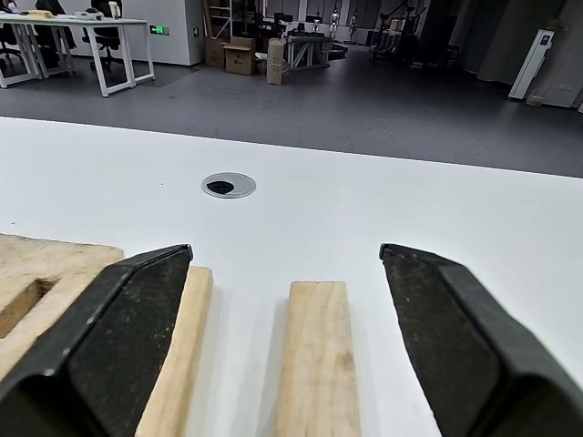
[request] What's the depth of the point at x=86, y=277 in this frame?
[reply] 155 mm
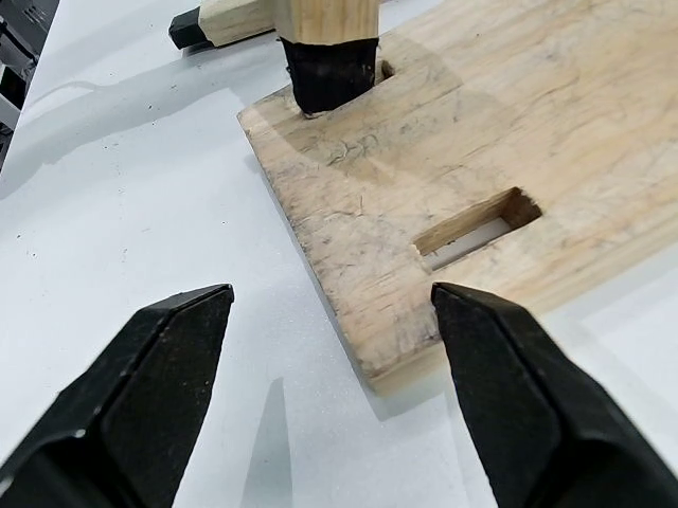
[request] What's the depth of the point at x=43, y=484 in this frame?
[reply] 132 mm
